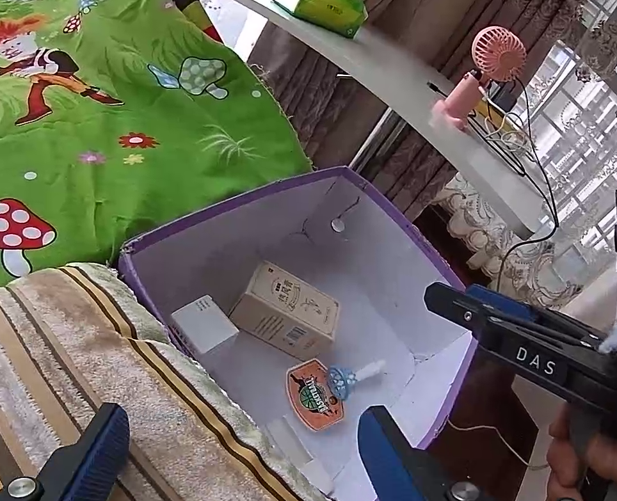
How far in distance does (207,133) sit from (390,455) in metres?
0.34

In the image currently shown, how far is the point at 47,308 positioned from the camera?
0.14 m

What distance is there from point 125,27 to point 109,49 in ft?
0.19

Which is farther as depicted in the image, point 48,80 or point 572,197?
point 572,197

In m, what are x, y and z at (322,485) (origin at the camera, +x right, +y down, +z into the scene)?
(0.018, 0.194, 0.289)

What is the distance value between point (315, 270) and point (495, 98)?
2.396 feet

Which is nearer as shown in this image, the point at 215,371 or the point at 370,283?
the point at 215,371

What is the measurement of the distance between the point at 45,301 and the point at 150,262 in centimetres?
12.9

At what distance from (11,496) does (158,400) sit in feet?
0.25

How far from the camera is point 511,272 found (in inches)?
59.99

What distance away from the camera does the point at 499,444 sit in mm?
1144

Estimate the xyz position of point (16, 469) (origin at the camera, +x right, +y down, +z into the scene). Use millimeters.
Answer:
(-84, 63, 78)

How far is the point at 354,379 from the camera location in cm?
38.7

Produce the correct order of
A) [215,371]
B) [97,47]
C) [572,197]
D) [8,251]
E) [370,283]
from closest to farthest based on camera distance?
[8,251]
[215,371]
[97,47]
[370,283]
[572,197]

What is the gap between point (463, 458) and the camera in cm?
103.1

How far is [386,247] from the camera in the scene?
1.535ft

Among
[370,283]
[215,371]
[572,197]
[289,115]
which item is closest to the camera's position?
[215,371]

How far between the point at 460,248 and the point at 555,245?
0.44 m

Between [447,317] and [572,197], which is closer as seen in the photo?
[447,317]

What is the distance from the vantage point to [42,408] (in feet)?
0.33

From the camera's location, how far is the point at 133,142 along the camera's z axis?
317mm

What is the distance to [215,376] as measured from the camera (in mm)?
325

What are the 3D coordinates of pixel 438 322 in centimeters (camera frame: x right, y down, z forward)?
(15.7, 8.2, 45.1)
